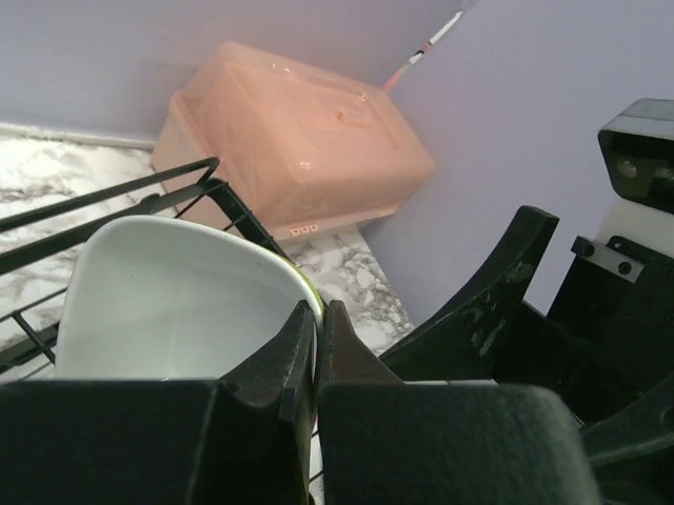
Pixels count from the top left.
distance camera to the spot at pixel <410, 323>	82 centimeters
the spot at pixel <294, 101> behind the spot at pixel <63, 334> (depth)	34 centimeters
the spot at pixel <150, 343> compared to the spot at pixel <35, 117>, nearer	The spot at pixel <150, 343>
3D dist the spot at pixel <135, 197> to the spot at pixel <410, 323>	54 centimeters
